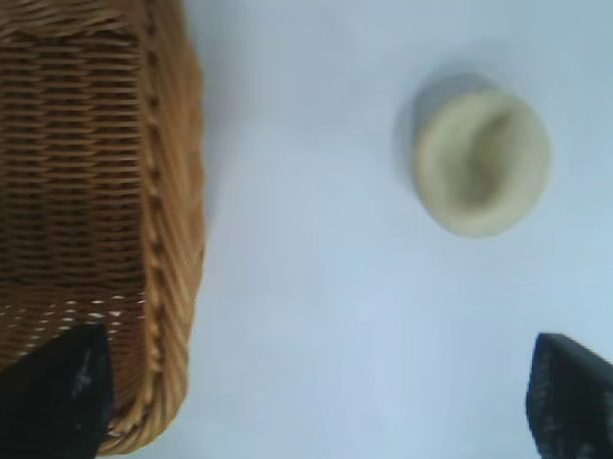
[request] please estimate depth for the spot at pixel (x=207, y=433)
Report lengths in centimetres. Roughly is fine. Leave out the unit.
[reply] 30
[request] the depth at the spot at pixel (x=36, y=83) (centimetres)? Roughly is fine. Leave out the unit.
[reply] 26
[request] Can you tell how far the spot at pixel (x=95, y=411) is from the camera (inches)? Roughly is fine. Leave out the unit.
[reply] 4
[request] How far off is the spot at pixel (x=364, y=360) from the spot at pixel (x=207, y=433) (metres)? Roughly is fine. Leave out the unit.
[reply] 0.09
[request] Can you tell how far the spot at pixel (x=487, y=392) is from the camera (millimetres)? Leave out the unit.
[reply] 276
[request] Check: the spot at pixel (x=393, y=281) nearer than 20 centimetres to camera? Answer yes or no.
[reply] no
